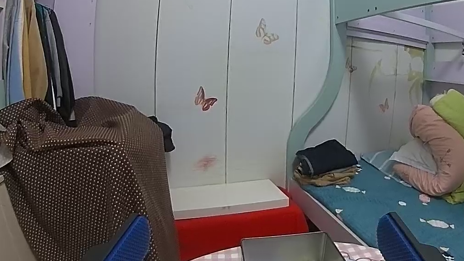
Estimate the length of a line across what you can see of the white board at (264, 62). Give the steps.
Real size ≈ 39.4 cm
Edges: (228, 61), (294, 64)
Size in the image = sqrt((294 - 228)^2 + (64 - 61)^2) = 66 px
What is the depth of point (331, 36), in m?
1.705
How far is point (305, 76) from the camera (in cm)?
171.1
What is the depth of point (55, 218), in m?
0.716
